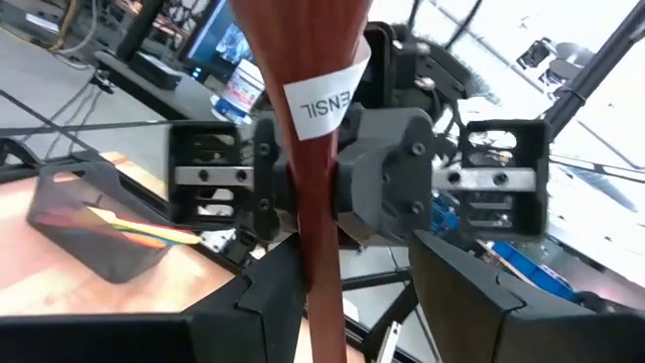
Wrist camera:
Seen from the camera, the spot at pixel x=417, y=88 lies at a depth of 177 millimeters.
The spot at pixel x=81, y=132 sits 2478 millimeters from the camera.
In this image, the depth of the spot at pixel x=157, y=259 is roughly 536 millimeters.
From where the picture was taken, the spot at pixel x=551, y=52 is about 3289 millimeters away.
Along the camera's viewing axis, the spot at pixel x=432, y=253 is 86 millimeters out.
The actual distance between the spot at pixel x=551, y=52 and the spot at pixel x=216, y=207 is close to 4145 millimeters.
